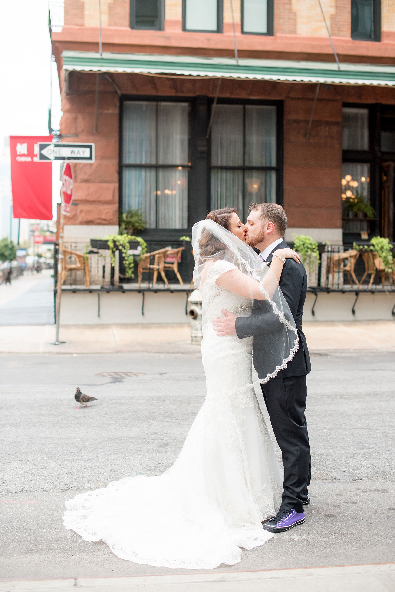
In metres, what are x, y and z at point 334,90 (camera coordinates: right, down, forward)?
(3.63, -5.42, 15.62)

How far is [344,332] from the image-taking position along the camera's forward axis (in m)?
12.9

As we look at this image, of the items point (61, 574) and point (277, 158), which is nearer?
point (61, 574)

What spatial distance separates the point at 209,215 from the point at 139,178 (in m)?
12.1

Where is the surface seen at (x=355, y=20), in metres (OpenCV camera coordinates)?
(4.26, -7.44, 15.98)

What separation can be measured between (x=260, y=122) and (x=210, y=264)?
13.1 meters

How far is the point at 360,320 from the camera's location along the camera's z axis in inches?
563

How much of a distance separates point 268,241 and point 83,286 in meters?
10.8

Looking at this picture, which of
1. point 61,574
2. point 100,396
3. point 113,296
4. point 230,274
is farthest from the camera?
point 113,296

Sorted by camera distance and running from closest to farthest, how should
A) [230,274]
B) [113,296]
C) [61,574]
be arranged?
[61,574] < [230,274] < [113,296]

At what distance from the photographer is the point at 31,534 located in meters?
3.58

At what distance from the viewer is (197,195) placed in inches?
613

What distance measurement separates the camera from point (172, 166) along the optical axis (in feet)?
51.2

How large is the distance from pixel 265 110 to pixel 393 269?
547 centimetres

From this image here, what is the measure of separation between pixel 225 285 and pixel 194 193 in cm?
1220

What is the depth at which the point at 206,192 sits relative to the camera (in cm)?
1561

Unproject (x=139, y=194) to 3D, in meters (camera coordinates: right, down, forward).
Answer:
(-1.52, -2.68, 15.57)

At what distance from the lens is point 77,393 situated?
6.57m

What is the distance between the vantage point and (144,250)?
45.8 ft

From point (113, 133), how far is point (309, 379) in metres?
8.93

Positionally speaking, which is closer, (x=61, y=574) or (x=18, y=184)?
(x=61, y=574)

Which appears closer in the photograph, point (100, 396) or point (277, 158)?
point (100, 396)

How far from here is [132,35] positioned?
14.6m
